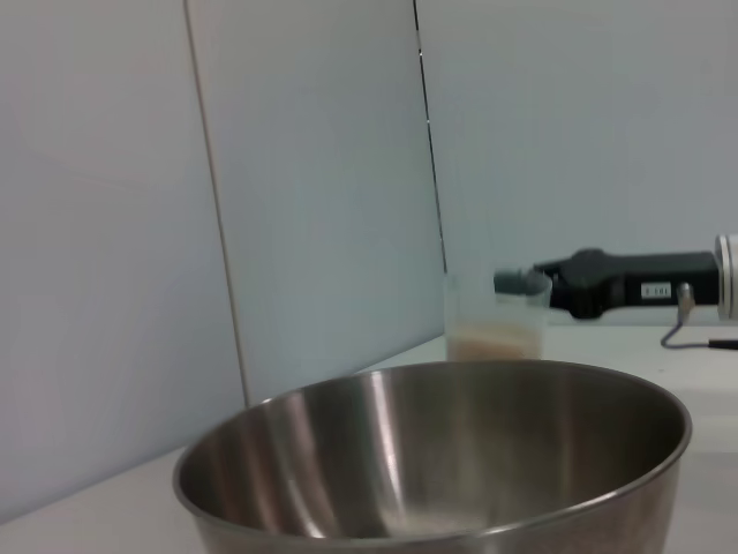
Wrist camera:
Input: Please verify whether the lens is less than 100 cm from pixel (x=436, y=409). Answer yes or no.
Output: yes
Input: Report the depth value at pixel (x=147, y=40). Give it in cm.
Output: 61.0
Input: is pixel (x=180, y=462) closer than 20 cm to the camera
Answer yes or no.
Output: no
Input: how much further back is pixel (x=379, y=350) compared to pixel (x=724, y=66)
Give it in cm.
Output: 13.1
